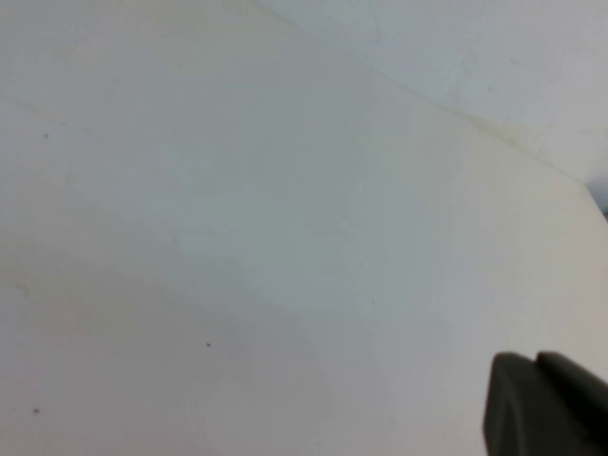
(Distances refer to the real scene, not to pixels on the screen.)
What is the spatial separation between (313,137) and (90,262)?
0.21 metres

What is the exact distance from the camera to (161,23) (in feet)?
1.32

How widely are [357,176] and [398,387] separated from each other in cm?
16.9

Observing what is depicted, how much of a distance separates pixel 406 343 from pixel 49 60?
254mm

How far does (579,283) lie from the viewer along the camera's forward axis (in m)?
0.51

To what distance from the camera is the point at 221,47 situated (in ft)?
1.41

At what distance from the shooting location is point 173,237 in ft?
0.94

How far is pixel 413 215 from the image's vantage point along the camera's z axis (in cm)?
42.8

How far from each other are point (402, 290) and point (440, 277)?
46 millimetres

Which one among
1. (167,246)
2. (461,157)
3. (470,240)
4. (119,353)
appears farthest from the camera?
(461,157)

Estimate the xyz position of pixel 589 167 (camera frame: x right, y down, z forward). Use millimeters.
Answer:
(338, -86, 685)

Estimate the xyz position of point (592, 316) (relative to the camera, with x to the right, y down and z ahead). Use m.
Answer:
(0.242, 0.064, 0.484)

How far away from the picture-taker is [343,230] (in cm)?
36.6

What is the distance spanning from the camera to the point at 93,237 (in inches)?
10.23

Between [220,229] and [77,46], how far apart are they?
0.471 feet

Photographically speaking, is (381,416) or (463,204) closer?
(381,416)

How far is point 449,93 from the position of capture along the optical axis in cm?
57.7

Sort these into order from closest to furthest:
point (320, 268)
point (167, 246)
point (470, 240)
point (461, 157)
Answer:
point (167, 246) → point (320, 268) → point (470, 240) → point (461, 157)

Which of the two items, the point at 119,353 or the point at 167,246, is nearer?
the point at 119,353

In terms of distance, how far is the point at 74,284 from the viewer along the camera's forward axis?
240mm

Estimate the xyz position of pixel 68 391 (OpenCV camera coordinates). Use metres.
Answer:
(-0.085, 0.055, 0.211)

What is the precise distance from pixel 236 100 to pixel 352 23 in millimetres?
177

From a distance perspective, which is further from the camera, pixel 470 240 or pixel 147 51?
pixel 470 240
